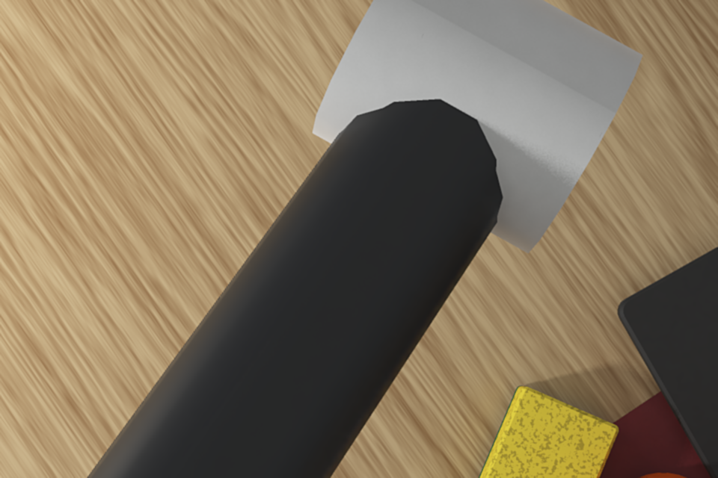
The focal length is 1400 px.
Query: Farther one, the spot at 710,99 or the spot at 417,91?
A) the spot at 710,99
B) the spot at 417,91
Result: A) the spot at 710,99
Query: Depth to the spot at 707,401, please.
A) 216 millimetres
B) 349 millimetres
C) 563 millimetres
D) 909 millimetres
Result: D) 909 millimetres
Query: How far away does the spot at 405,246 sit from the point where this was shot?
A) 247 millimetres
B) 454 millimetres
Result: B) 454 millimetres
Query: distance camera the spot at 375,365
A) 297 millimetres
B) 449 millimetres
Result: B) 449 millimetres
